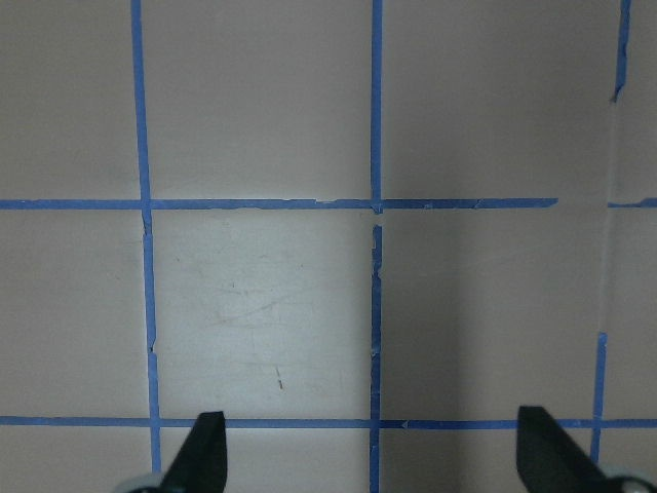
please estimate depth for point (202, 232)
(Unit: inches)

around 20 in

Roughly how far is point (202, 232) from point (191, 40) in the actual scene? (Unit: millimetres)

around 189 mm

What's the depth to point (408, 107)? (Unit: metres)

around 0.48 m

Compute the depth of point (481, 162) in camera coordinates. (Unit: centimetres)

around 48 cm

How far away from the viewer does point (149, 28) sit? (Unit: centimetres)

around 47 cm

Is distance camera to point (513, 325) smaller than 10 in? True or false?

false

